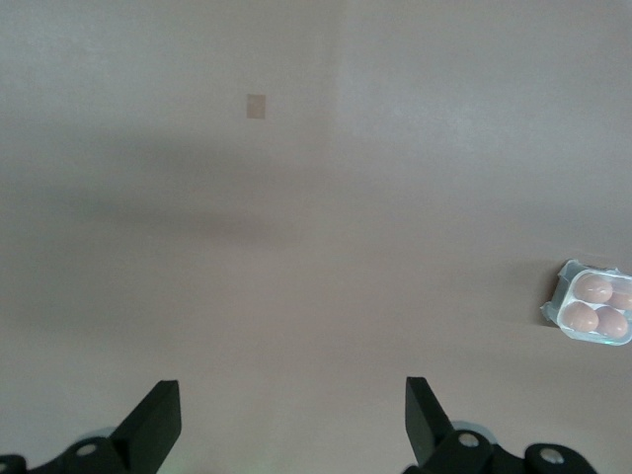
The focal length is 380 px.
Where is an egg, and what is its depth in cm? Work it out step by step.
Pixel: (591, 288)
Opposite edges: (593, 275), (593, 302)
Size in pixels = 302 − 275 = 27 px
Actual size ≈ 3.9 cm
Distance from the camera = focal length × actual size ÷ size in pixels = 380 × 3.9 ÷ 27 = 54.9 cm
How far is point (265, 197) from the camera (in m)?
0.530
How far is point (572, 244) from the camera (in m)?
0.561
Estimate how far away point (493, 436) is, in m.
0.663
